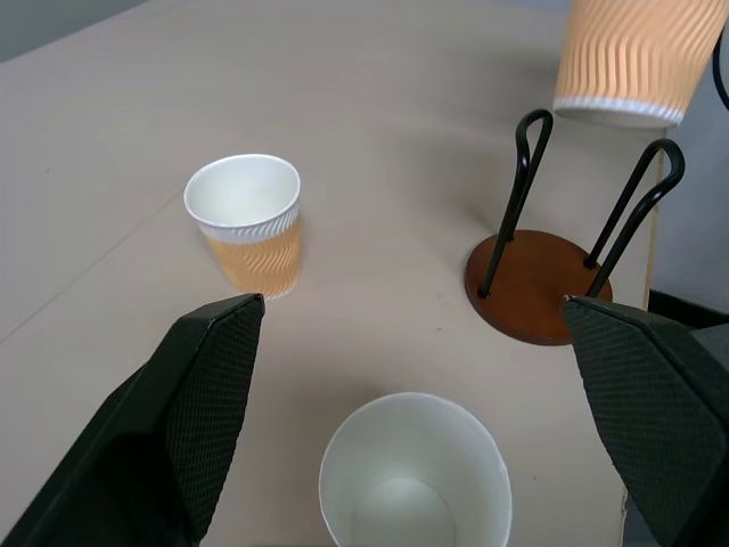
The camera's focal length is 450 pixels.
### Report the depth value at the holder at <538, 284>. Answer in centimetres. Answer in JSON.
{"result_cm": 32.8}

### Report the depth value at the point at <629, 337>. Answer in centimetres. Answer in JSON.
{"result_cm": 7.8}

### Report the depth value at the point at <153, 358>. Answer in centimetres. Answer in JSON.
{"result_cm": 6.9}

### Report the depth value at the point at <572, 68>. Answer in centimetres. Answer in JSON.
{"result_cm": 21.9}

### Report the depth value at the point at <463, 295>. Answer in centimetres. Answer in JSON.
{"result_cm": 33.5}

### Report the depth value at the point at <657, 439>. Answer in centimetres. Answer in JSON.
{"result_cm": 7.0}

